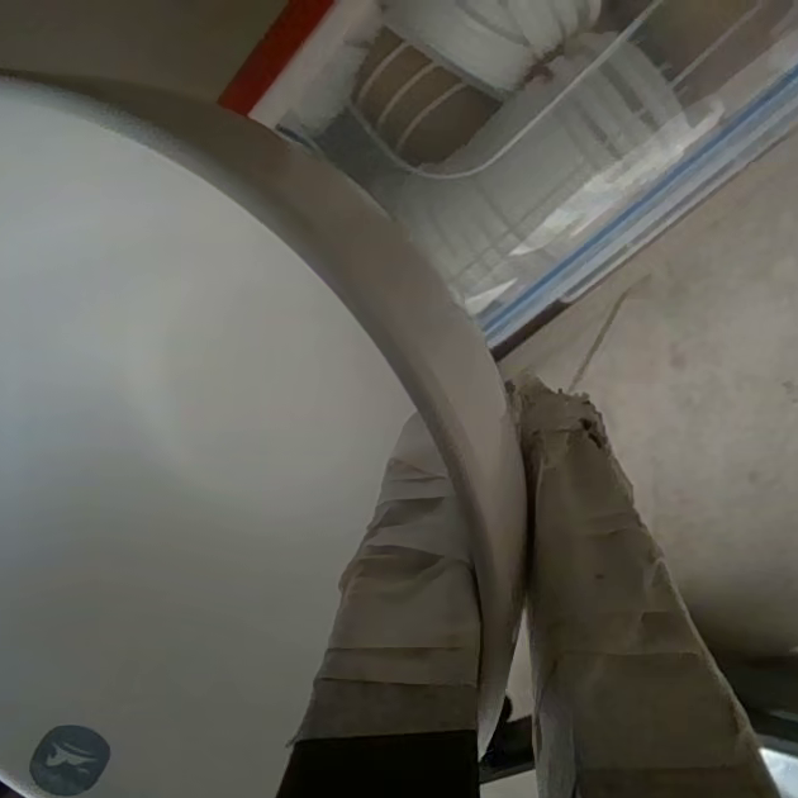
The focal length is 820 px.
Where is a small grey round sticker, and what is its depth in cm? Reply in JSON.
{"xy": [72, 751], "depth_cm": 13.2}
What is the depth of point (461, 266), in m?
0.431
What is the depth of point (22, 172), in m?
0.101
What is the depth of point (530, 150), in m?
0.404
